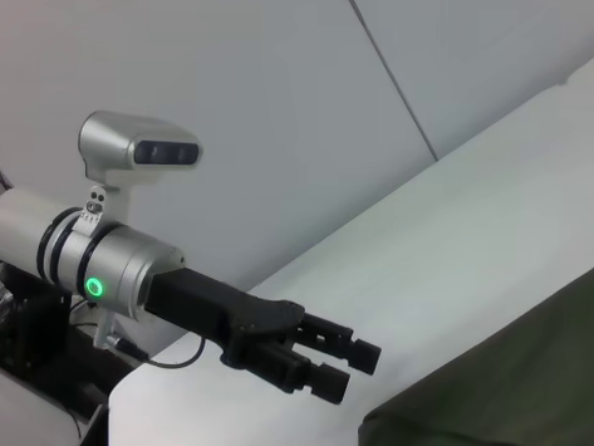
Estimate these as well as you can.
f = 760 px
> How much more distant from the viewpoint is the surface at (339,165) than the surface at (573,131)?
13.1 cm
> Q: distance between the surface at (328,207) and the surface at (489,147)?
19.1 cm
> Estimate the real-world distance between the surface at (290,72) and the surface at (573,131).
29.6 cm
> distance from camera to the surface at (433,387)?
49.9 cm
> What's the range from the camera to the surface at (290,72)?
81.3 cm
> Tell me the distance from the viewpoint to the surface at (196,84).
79.6 cm
